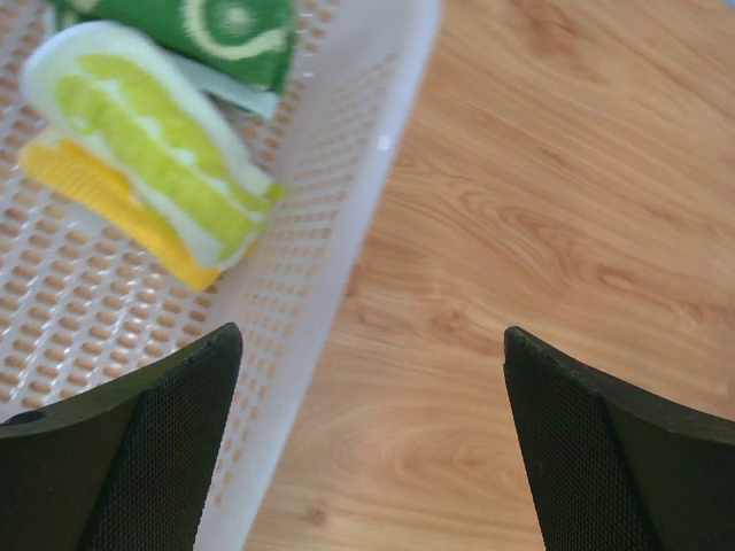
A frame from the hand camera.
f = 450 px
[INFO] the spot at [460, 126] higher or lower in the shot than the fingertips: Higher
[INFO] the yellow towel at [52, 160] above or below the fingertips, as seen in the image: Above
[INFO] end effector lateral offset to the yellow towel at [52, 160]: 168 mm left
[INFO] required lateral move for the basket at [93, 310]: Left
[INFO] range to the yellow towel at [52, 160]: 231 mm
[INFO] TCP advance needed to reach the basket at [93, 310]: 73 mm
